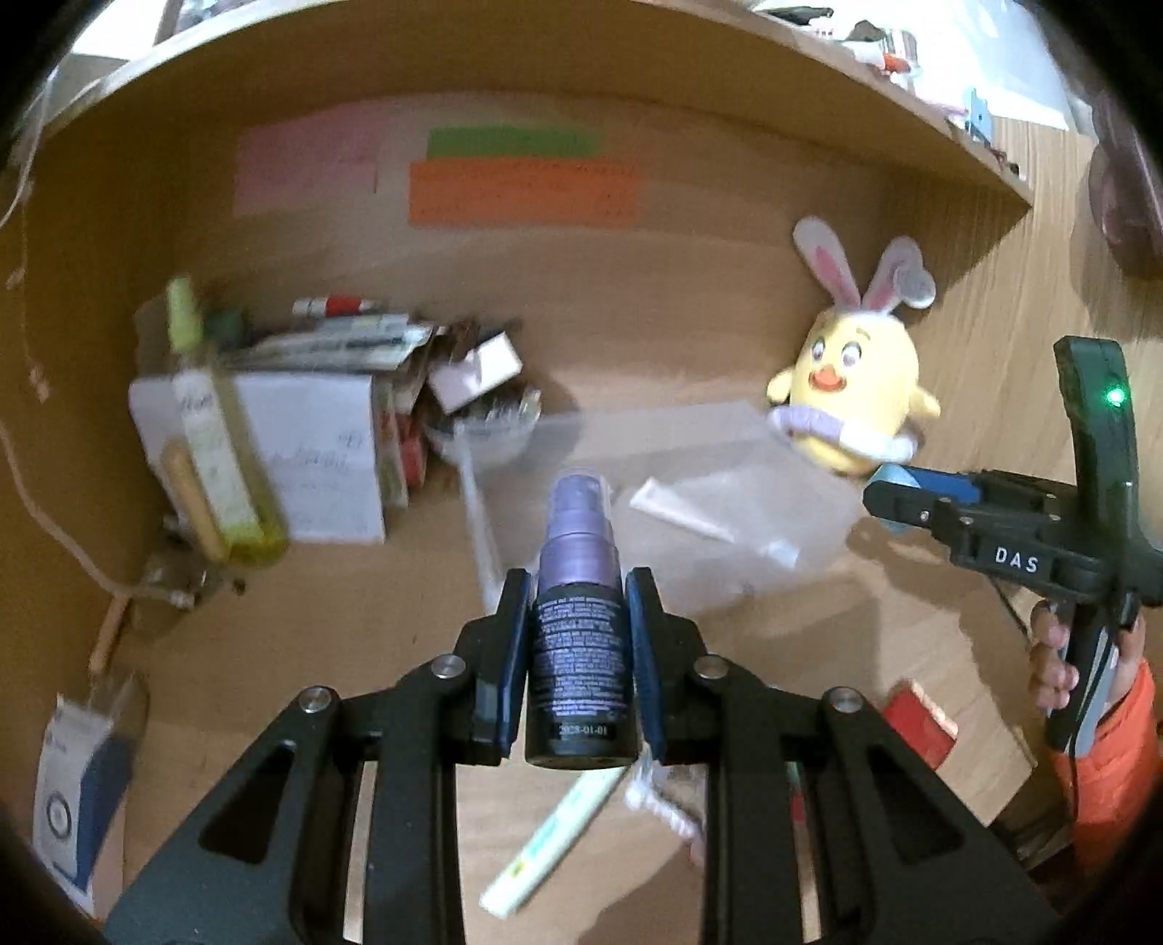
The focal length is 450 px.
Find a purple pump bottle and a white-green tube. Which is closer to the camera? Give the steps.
Purple pump bottle: at (580, 655), depth ≈ 9.2 cm
White-green tube: at (553, 844), depth ≈ 14.4 cm
Compare the depths: 9.2 < 14.4
Closer: purple pump bottle
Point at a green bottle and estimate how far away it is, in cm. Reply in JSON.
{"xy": [219, 437], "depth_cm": 21.8}
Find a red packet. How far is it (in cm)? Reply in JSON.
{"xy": [920, 720], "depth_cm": 17.2}
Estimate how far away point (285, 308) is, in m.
0.333
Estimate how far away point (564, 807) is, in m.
0.162
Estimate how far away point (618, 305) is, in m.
0.416
